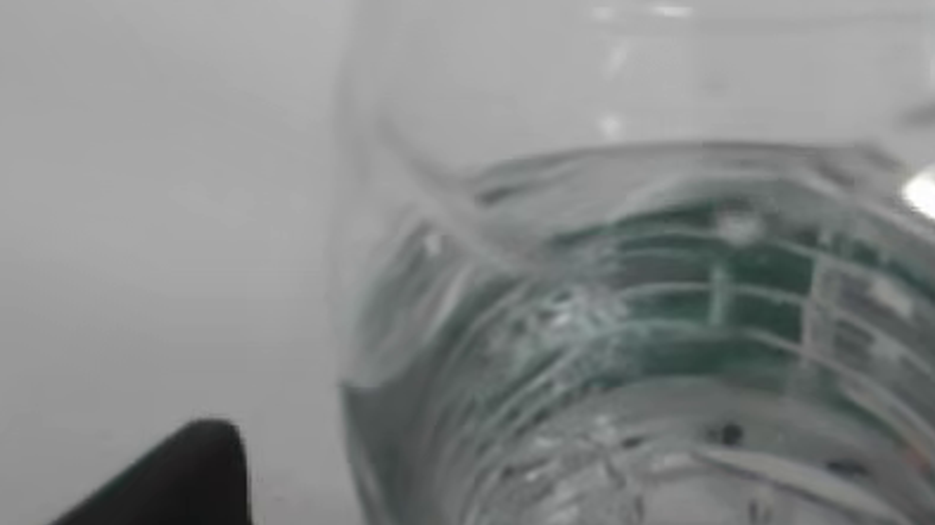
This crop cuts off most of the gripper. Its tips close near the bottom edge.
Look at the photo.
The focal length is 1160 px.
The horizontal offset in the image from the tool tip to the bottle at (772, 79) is three centimetres right.
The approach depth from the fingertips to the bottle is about seventeen centimetres.
